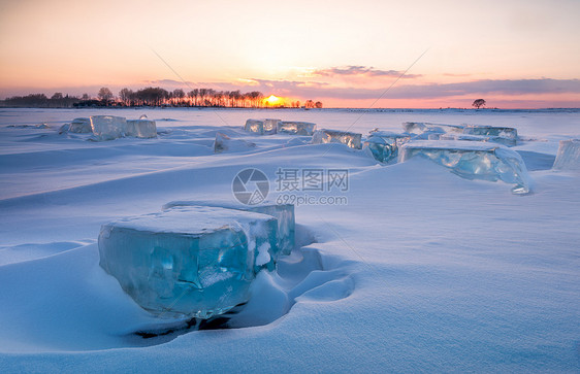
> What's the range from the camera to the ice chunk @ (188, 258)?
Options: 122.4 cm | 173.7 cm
173.7 cm
